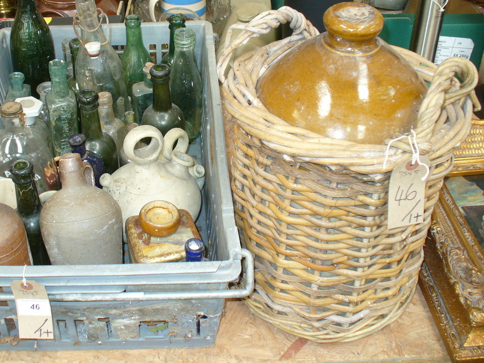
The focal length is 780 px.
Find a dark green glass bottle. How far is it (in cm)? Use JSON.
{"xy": [30, 31], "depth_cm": 143.8}
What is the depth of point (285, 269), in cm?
110.6
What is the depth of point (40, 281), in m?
1.024
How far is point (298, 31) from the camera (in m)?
1.177
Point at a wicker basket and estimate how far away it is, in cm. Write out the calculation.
Pixel: (330, 197)
Edges: (299, 14), (333, 340)
Apparent span = sqrt((333 - 299)^2 + (340 - 14)^2) = 328 px
Physical span ≈ 44.0 cm
Distance = focal length * physical span / apparent span = 780 * 44.0 / 328 = 104.6 cm
